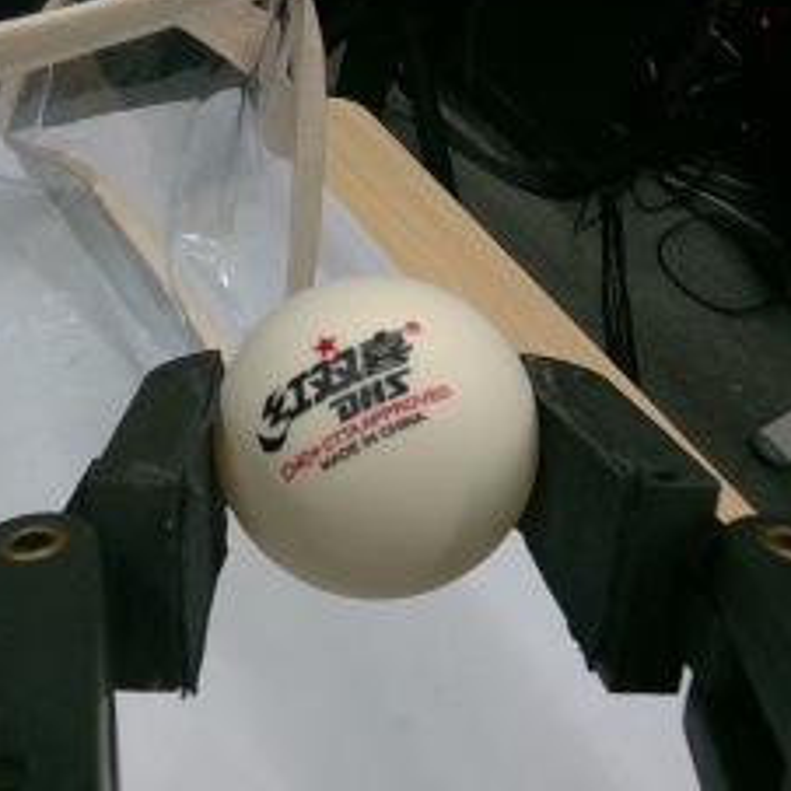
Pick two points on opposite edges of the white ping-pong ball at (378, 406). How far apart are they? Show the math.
Actual span ≈ 3.8 cm
Opposite edges: (378, 278), (378, 596)
Span in pixels = 596 − 278 = 318 px
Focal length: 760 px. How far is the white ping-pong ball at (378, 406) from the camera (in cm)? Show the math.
Depth = focal length × actual span / span in pixels = 760 × 3.8 / 318 = 9.1 cm
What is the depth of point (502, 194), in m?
1.56
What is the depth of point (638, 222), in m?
1.58
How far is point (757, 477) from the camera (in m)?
1.22
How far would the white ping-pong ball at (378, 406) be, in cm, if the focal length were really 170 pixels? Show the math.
Depth = focal length × actual span / span in pixels = 170 × 3.8 / 318 = 2.0 cm
